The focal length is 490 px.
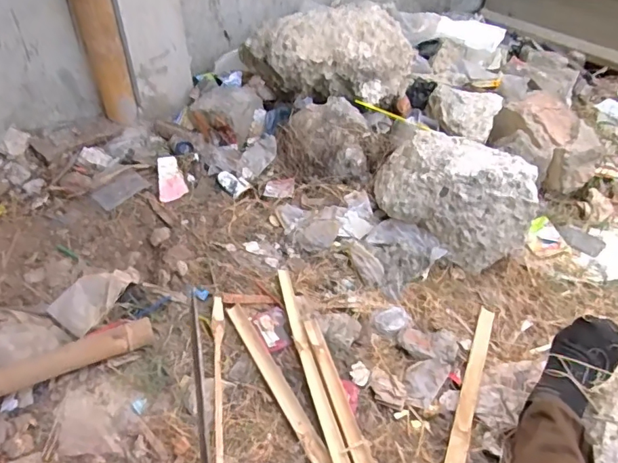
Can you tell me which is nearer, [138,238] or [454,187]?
[454,187]

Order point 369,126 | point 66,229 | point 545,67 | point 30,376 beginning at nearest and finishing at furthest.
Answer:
point 30,376 < point 66,229 < point 369,126 < point 545,67

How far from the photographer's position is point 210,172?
1283 millimetres

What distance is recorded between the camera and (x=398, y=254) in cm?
102.6

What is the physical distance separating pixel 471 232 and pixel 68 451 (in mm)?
820

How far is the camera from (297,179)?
4.080ft

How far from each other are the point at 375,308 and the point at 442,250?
0.195 m

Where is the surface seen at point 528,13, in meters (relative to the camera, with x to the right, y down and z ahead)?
(0.807, -0.802, 1.797)

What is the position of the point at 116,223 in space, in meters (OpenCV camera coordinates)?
(-0.450, -0.020, 1.148)

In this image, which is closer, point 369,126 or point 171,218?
point 171,218

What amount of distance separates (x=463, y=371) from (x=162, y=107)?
1.095 meters

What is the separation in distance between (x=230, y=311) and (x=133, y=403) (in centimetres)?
24.0

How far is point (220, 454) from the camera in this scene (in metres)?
0.771

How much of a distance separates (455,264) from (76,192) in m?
0.907

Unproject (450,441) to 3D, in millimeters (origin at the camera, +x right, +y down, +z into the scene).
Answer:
(230, 339, 792)

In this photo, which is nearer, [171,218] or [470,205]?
[470,205]

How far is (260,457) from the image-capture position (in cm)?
77.9

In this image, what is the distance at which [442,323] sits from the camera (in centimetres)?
97.1

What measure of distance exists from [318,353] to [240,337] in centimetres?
15.8

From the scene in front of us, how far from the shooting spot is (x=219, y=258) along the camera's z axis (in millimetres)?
1063

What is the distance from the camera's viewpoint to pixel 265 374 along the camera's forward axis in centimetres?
87.3

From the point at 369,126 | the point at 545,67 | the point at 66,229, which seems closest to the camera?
the point at 66,229

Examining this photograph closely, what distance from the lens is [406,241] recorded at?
1.042 meters
